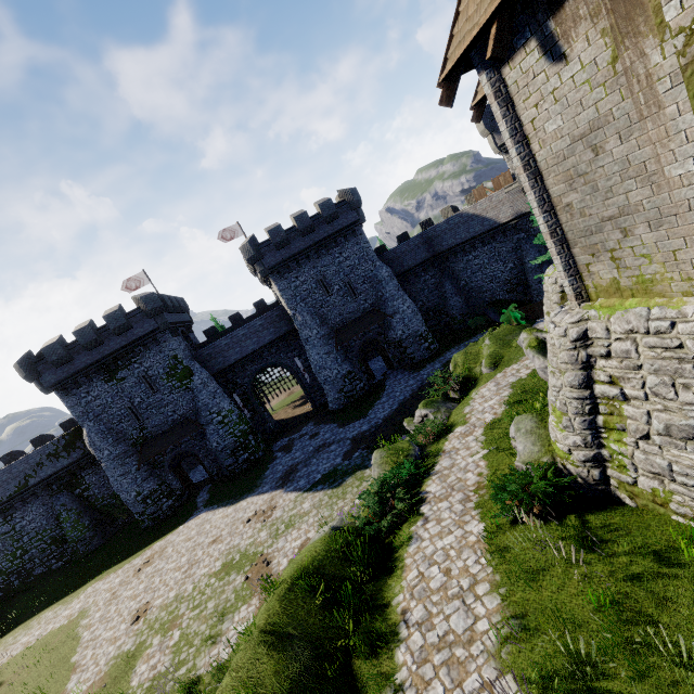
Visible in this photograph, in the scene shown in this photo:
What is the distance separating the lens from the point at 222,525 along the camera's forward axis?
2283 centimetres

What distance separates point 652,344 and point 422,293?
3078 centimetres

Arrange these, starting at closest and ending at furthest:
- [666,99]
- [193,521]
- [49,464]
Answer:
[666,99]
[193,521]
[49,464]

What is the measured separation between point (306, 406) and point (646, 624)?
35.7 meters

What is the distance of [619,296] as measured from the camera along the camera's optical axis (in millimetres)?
6957

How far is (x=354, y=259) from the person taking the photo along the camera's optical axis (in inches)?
1287

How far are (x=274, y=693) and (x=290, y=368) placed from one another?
29057mm

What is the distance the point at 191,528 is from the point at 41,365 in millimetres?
17563

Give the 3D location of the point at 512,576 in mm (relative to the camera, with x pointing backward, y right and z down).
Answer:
(-7590, 3617, 5016)

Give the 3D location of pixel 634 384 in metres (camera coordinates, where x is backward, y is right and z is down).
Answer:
(-6.88, 5.71, 0.74)

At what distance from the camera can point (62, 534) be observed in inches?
1266

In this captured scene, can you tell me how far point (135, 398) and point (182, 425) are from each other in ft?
14.9

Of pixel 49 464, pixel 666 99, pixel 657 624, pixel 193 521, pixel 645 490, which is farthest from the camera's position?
pixel 49 464

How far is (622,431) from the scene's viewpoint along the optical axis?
7.48m

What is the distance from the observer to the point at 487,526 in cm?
918

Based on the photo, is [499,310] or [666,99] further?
[499,310]

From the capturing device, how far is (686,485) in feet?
21.6

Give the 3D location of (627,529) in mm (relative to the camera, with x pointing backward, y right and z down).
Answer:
(-7266, 5869, 3826)

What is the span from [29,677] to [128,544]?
1016cm

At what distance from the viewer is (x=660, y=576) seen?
6.28 metres

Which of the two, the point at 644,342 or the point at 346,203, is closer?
the point at 644,342

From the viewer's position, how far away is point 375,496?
13055 mm

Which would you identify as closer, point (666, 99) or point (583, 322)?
point (666, 99)
